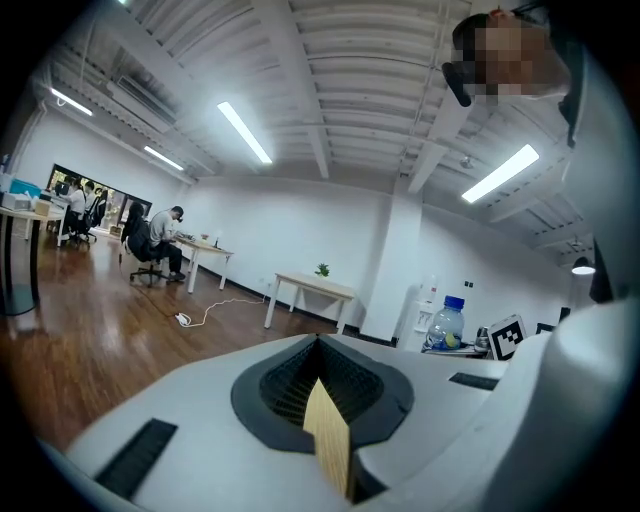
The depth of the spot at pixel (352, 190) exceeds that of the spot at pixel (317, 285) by 0.9 m.
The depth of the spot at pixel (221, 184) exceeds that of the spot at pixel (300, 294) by 0.6 m.
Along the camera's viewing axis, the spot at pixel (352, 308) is 2.6 m out.
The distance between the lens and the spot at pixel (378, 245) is 2.6 m.
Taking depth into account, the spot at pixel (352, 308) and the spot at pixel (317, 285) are 1.2 m apart.
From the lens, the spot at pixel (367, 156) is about 2.2 m away.
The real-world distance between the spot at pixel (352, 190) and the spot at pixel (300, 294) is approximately 2.2 m.
